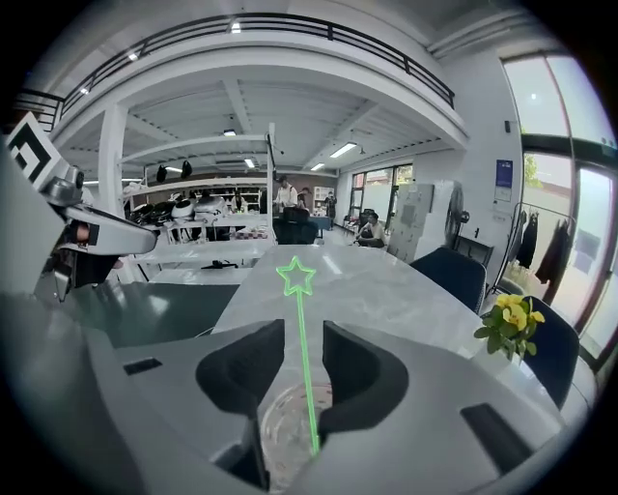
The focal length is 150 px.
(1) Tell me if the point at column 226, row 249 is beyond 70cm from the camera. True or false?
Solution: true
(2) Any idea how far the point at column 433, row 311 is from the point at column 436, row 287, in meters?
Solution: Best guess: 0.173m.
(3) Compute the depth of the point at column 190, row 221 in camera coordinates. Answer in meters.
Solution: Approximately 1.306m.
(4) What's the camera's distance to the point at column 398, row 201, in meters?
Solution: Maybe 2.999m.
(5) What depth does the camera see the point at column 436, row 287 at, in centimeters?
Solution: Somewhere near 41.0cm.
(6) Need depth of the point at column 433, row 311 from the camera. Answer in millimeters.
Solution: Maybe 298mm.
